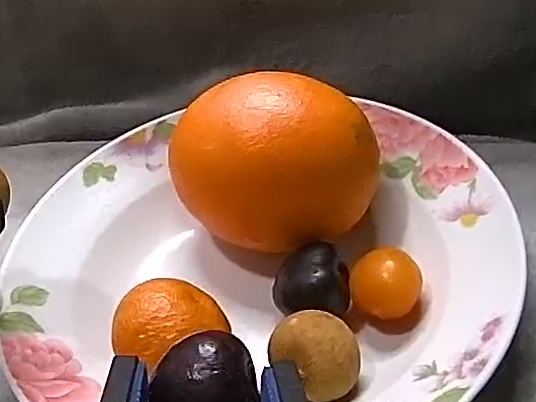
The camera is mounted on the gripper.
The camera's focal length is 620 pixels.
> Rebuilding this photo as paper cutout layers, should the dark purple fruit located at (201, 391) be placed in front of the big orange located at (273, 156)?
yes
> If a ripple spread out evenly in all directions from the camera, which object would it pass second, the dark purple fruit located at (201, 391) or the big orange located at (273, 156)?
the big orange
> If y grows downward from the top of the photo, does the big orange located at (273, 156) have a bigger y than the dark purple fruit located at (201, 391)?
no
